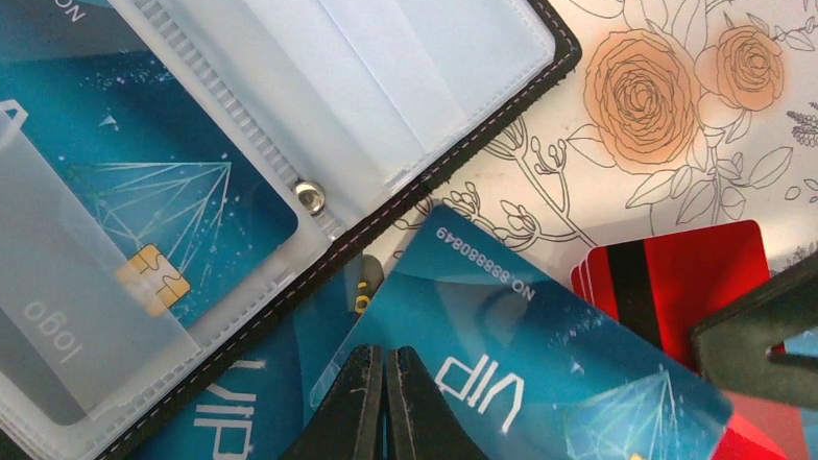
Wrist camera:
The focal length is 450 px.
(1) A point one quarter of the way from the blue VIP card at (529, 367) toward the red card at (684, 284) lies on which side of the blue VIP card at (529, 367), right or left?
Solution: right
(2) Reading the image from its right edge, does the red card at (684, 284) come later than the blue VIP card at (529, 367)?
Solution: no
